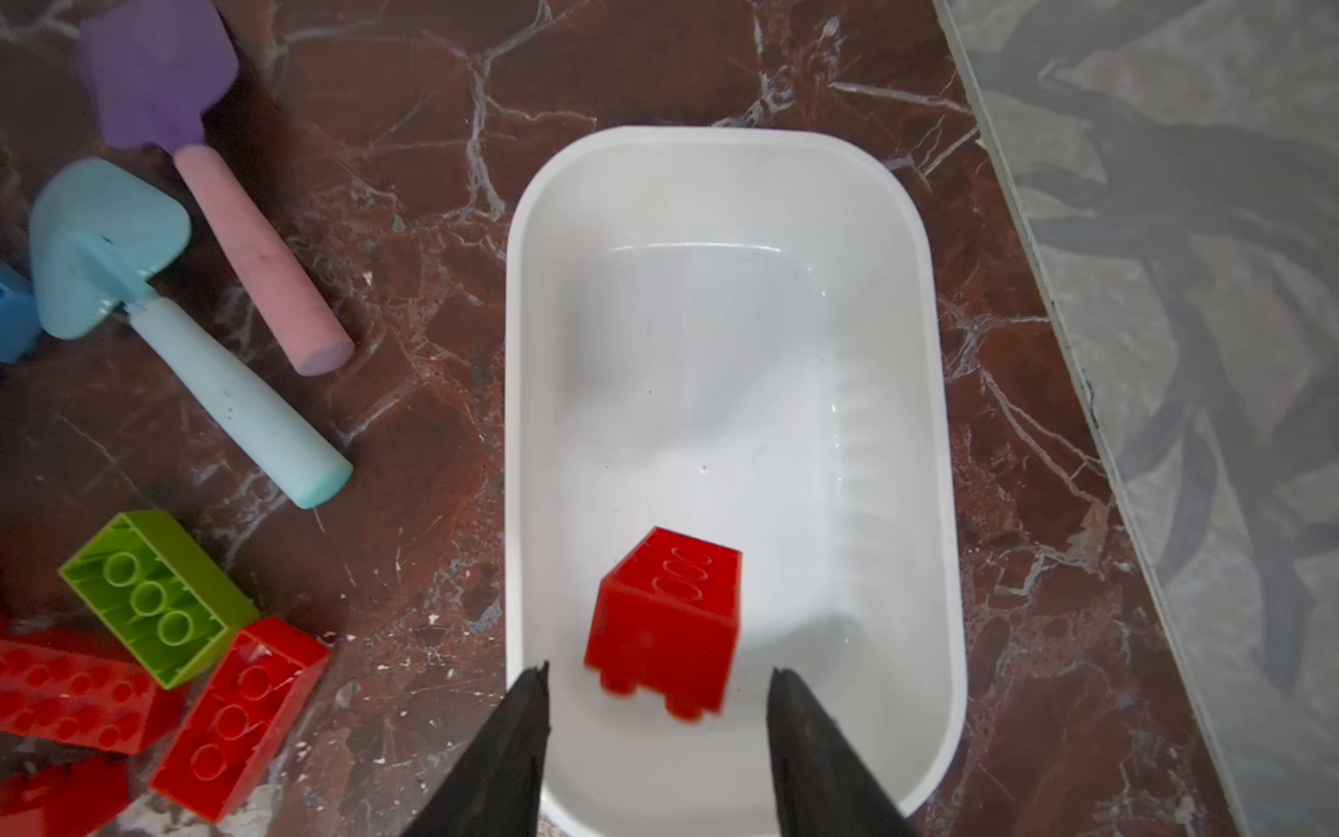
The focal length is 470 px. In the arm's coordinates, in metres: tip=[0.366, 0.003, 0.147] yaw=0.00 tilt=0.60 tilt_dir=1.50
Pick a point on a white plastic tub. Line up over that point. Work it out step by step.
White plastic tub: pixel (727, 385)
Going straight down, the gripper lands at: (634, 571)
Offset right in the image ≈ 0.047 m
Offset up in the image ≈ 0.084 m
Image right, in the arm's axes = (cos(yaw), sin(yaw)) = (cos(0.00), sin(0.00)) = (1.000, 0.000)
Image up, in the arm's axes = (-sin(yaw), cos(yaw)) = (0.000, 1.000)
Move = offset right · image right + offset up · image up = 0.047 · (1.000, 0.000) + 0.084 · (0.000, 1.000) = (0.047, 0.084) m
Target = tip + move = (0.366, 0.003) + (0.047, 0.084) = (0.413, 0.087) m
Length of the move = √(0.047² + 0.084²) = 0.096 m
Lined up already (within 0.02 m)? 0.096 ≥ 0.02, so no
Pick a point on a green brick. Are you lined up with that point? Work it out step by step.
Green brick: pixel (141, 573)
Going straight down, the gripper lands at: (634, 571)
Offset right in the image ≈ -0.207 m
Offset up in the image ≈ 0.006 m
Image right, in the arm's axes = (cos(yaw), sin(yaw)) = (cos(0.00), sin(0.00)) = (1.000, 0.000)
Image up, in the arm's axes = (-sin(yaw), cos(yaw)) = (0.000, 1.000)
Move = offset right · image right + offset up · image up = -0.207 · (1.000, 0.000) + 0.006 · (0.000, 1.000) = (-0.207, 0.006) m
Target = tip + move = (0.366, 0.003) + (-0.207, 0.006) = (0.159, 0.009) m
Length of the move = √((-0.207)² + 0.006²) = 0.207 m
Lined up (within 0.02 m)? 0.207 ≥ 0.02, so no
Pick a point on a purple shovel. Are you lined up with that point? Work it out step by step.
Purple shovel: pixel (155, 50)
Going straight down, the gripper lands at: (634, 571)
Offset right in the image ≈ -0.217 m
Offset up in the image ≈ 0.225 m
Image right, in the arm's axes = (cos(yaw), sin(yaw)) = (cos(0.00), sin(0.00)) = (1.000, 0.000)
Image up, in the arm's axes = (-sin(yaw), cos(yaw)) = (0.000, 1.000)
Move = offset right · image right + offset up · image up = -0.217 · (1.000, 0.000) + 0.225 · (0.000, 1.000) = (-0.217, 0.225) m
Target = tip + move = (0.366, 0.003) + (-0.217, 0.225) = (0.149, 0.228) m
Length of the move = √((-0.217)² + 0.225²) = 0.313 m
Lined up (within 0.02 m)? 0.313 ≥ 0.02, so no
